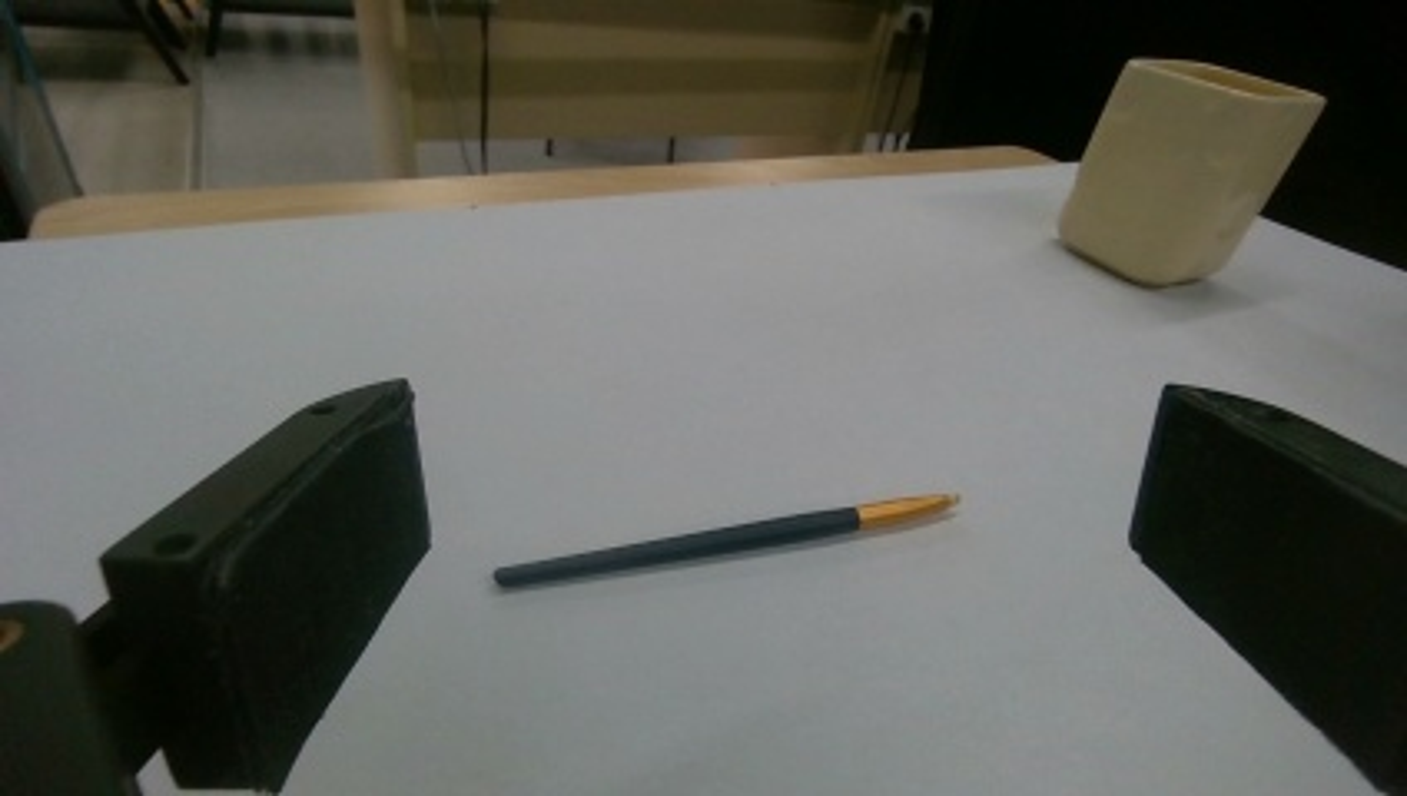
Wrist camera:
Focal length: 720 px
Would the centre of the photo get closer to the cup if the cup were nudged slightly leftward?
Yes
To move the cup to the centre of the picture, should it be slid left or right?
Left
